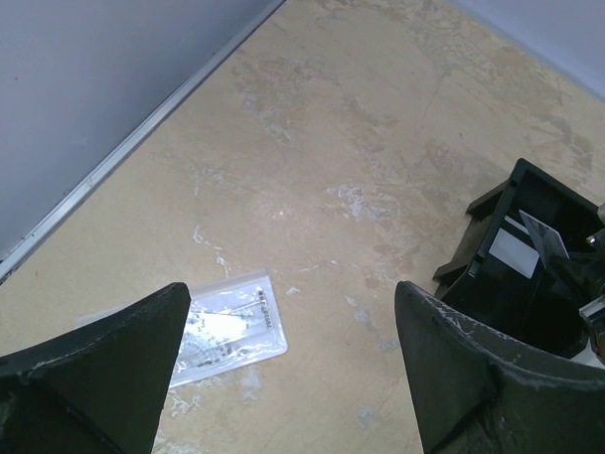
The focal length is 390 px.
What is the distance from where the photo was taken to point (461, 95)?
0.488 m

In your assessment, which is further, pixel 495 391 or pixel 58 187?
pixel 58 187

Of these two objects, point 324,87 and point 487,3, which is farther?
point 487,3

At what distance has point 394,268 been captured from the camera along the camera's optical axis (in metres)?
0.403

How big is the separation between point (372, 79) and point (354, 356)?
0.326 metres

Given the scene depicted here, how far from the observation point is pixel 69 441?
0.244 ft

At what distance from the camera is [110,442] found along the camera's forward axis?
0.090 meters

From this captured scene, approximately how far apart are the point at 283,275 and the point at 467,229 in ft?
0.699

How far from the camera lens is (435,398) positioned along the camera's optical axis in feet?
0.333

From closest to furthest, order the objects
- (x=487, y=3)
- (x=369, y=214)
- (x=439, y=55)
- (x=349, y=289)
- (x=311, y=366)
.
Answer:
(x=311, y=366)
(x=349, y=289)
(x=369, y=214)
(x=439, y=55)
(x=487, y=3)

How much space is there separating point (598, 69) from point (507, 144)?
0.665 ft

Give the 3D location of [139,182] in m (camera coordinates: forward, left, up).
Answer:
(0.393, 0.165, 0.045)

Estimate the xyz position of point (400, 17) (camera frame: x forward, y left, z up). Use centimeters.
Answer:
(51.6, -13.3, 28.4)

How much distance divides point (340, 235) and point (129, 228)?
0.209 metres

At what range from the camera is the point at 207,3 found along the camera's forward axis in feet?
1.357

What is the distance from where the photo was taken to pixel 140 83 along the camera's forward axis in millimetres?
401

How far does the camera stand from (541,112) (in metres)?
0.499

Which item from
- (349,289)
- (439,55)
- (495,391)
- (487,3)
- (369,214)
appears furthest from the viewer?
(487,3)

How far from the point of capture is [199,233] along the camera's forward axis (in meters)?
0.385

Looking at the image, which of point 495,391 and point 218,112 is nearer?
point 495,391

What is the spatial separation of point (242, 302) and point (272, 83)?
0.255m

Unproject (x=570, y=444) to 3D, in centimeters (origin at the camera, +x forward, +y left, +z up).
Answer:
(5.4, -3.9, -3.1)

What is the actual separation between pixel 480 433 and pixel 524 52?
0.603 m
